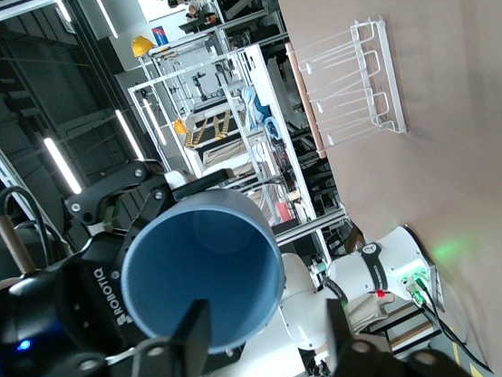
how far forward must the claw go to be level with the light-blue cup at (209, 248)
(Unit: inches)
3.3 inches
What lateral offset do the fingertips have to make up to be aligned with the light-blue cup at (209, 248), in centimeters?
4.5 centimeters left
